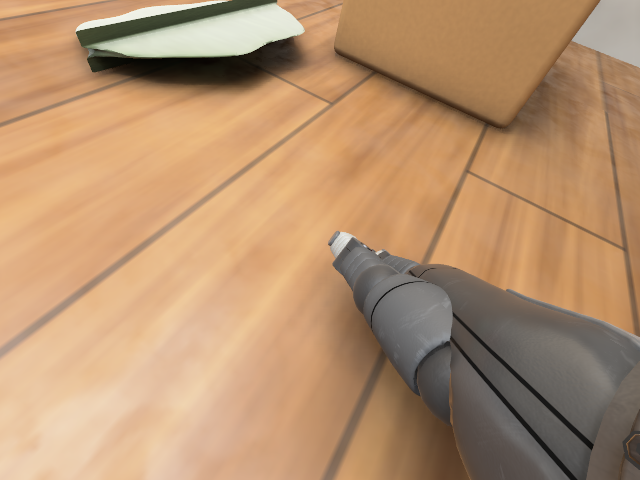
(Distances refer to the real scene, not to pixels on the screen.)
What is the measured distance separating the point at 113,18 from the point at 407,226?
35.3cm

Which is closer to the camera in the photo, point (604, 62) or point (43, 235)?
point (43, 235)

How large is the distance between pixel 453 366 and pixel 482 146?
0.313 metres

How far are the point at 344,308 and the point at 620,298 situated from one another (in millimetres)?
204

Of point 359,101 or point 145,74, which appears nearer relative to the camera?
point 145,74

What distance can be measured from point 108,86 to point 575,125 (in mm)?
508

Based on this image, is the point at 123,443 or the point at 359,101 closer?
the point at 123,443

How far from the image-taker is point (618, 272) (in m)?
0.244

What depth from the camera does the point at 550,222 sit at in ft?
0.874

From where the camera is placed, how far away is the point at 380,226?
224 millimetres

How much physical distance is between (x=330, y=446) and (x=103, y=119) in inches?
10.13

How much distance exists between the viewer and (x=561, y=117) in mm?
409

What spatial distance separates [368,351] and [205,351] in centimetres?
8.0

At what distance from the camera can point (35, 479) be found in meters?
0.113

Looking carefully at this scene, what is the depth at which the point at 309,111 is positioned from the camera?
0.298m

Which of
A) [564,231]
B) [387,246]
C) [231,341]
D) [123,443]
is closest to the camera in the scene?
[123,443]

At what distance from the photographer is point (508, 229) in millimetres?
250

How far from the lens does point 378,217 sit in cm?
22.9

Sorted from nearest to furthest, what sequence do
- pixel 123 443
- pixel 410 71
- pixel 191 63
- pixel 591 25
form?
pixel 123 443, pixel 191 63, pixel 410 71, pixel 591 25

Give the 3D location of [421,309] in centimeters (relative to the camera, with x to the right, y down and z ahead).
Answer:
(2.5, 1.7, 8.1)

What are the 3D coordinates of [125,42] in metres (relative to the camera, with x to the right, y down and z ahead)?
(-0.162, -0.165, 0.269)

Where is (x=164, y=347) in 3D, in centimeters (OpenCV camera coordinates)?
(-7.1, 4.9, 14.8)

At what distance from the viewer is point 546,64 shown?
0.295m
